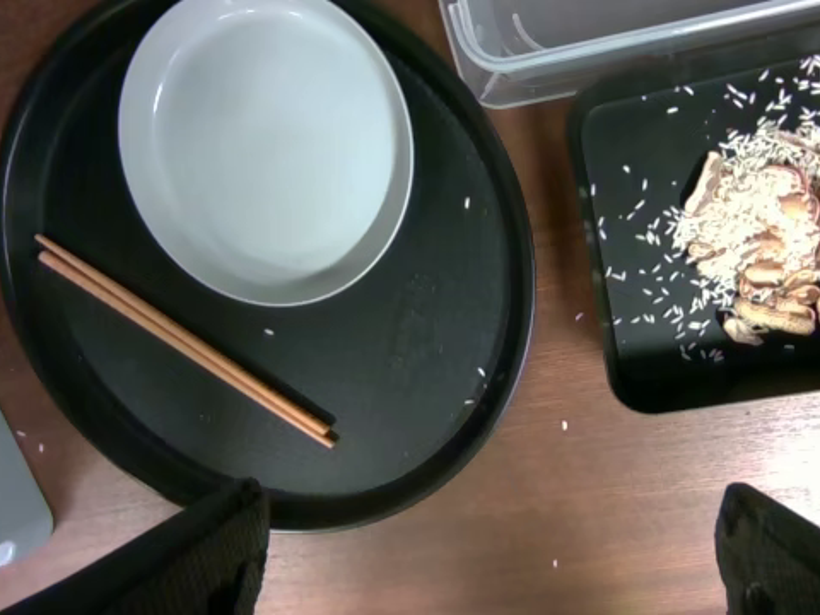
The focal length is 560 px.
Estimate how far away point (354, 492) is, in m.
0.398
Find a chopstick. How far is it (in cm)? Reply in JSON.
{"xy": [77, 272], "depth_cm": 38.6}
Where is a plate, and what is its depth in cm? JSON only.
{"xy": [267, 142], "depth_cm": 35.0}
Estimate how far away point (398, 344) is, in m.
0.369
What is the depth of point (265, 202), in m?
0.359
